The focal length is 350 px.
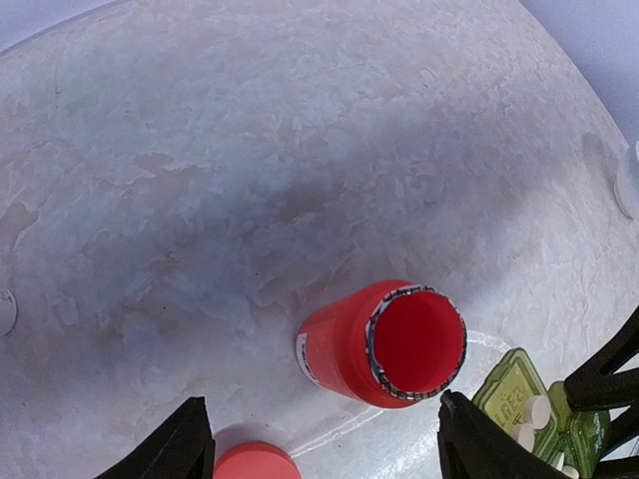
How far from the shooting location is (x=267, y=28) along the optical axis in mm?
281

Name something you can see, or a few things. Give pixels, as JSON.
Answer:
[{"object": "open red bottle", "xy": [384, 344]}]

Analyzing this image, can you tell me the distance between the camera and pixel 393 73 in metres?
0.301

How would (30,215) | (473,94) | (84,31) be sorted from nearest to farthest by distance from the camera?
1. (30,215)
2. (84,31)
3. (473,94)

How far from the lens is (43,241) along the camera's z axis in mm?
182

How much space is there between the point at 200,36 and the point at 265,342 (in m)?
0.257

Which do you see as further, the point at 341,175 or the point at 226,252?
the point at 341,175

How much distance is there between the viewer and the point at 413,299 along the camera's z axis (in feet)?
0.421

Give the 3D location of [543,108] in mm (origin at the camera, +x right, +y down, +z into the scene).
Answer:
(281, -166, 362)

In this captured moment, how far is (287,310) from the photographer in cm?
21.2

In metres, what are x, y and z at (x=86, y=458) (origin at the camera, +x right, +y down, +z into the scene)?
(-0.141, 0.131, 0.150)

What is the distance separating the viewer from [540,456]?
0.285 feet

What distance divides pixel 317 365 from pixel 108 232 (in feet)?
0.502

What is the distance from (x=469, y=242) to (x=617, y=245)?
0.258 meters

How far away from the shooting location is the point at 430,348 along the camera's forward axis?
0.127m

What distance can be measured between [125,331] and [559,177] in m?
0.427

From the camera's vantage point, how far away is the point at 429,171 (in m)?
0.274

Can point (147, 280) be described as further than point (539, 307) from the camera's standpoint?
No
